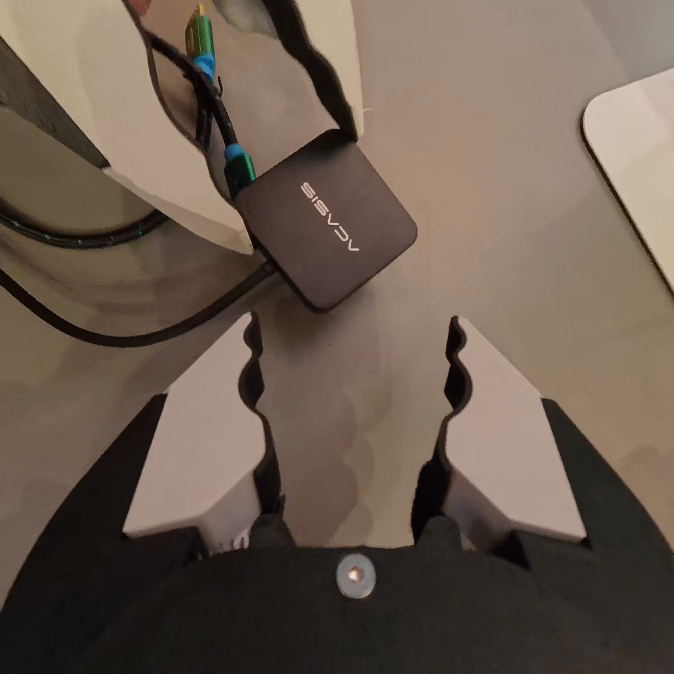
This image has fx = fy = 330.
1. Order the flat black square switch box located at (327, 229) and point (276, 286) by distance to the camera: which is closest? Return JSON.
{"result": "flat black square switch box located at (327, 229)"}
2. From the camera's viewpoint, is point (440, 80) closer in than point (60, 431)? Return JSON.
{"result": false}
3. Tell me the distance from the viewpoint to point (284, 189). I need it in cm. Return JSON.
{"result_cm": 14.0}
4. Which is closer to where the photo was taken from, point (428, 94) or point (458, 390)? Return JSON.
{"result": "point (458, 390)"}
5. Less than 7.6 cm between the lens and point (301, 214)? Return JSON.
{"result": false}
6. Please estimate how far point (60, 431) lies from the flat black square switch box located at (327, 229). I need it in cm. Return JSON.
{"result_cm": 15.0}
